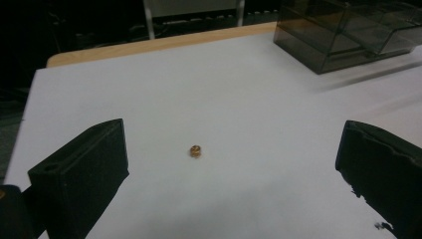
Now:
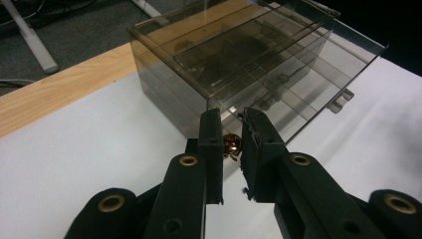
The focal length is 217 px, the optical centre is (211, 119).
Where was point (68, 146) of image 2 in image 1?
[223, 56]
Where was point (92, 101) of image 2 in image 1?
[237, 40]
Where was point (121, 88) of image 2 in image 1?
[256, 38]
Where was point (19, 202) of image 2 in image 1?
[197, 71]
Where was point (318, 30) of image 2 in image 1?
out of view
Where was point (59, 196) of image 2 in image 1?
[220, 73]
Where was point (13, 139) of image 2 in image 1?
[192, 48]
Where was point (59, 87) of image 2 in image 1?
[211, 37]
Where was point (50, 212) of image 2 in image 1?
[215, 78]
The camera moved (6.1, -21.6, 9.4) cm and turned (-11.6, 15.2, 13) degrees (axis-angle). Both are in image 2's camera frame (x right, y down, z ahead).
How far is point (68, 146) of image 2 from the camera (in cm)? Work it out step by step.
Same point in image 1: (223, 56)
Lens distortion: small
Corrected for the turn = (223, 56) rotated by (11.6, -15.2, -13) degrees = (142, 8)
Disparity in y = 8 - 146 = -138 px
Pixels from centre = 8 - 119 = -111 px
Depth = (focal length · move down - pixels from centre · move ahead) / disparity = (217 · (-21.6) - (-111) · 9.4) / (-138) = (-4687.2 - (-1043.4)) / (-138) = -3643.8 / (-138) = 26.4 cm
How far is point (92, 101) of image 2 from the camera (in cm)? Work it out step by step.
Same point in image 1: (237, 40)
Lens distortion: small
Corrected for the turn = (237, 40) rotated by (11.6, -15.2, -13) degrees = (153, -14)
Disparity in y = -14 - 101 = -115 px
Pixels from centre = -14 - 119 = -133 px
Depth = (focal length · move down - pixels from centre · move ahead) / disparity = (217 · (-21.6) - (-133) · 9.4) / (-115) = (-4687.2 - (-1250.2)) / (-115) = -3437 / (-115) = 29.9 cm
